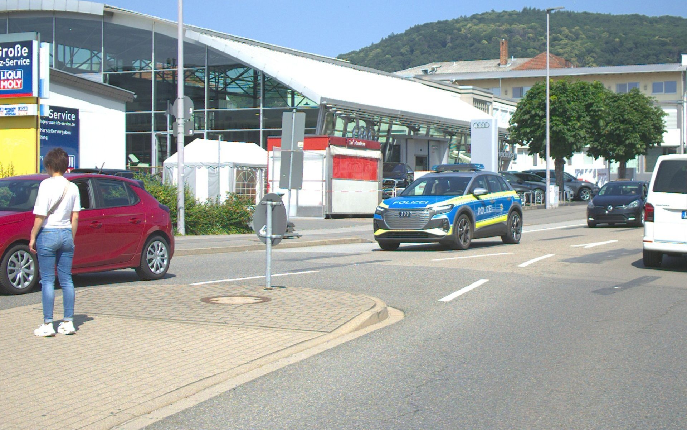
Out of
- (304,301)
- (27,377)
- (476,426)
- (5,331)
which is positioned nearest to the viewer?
(476,426)

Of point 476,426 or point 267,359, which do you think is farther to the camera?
point 267,359

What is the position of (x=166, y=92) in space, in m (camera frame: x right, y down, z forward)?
(-8.43, -5.67, 59.18)

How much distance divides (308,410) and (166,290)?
20.0 feet

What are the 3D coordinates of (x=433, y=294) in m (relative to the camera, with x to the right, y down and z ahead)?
(1.15, 1.04, 15.26)

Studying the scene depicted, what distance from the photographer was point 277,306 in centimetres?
1269

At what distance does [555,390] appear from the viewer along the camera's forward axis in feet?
29.3

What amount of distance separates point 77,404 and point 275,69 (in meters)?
47.6

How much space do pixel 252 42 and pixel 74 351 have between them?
51.1 meters

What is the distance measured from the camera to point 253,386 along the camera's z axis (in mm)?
8819

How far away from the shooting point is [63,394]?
847 cm

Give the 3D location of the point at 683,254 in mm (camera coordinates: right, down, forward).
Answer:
(5498, 696, 19694)

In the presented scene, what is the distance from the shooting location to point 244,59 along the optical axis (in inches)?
2246

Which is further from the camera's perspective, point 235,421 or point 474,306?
point 474,306

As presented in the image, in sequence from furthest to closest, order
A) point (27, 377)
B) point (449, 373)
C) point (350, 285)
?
point (350, 285) > point (449, 373) > point (27, 377)

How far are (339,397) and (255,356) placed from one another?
5.62 ft

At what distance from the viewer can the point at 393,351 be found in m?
10.6

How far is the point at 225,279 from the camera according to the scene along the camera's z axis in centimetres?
1665

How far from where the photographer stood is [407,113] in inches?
2389

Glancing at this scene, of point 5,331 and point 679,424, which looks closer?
point 679,424

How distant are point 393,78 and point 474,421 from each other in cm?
6537

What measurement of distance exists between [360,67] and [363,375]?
6225cm

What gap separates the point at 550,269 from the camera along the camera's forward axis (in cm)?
1994
